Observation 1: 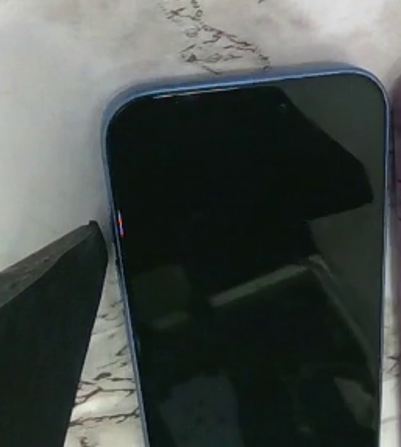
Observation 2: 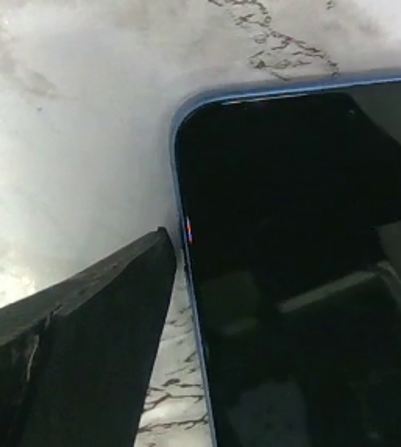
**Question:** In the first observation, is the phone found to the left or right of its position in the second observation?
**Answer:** left

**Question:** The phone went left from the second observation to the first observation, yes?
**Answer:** yes

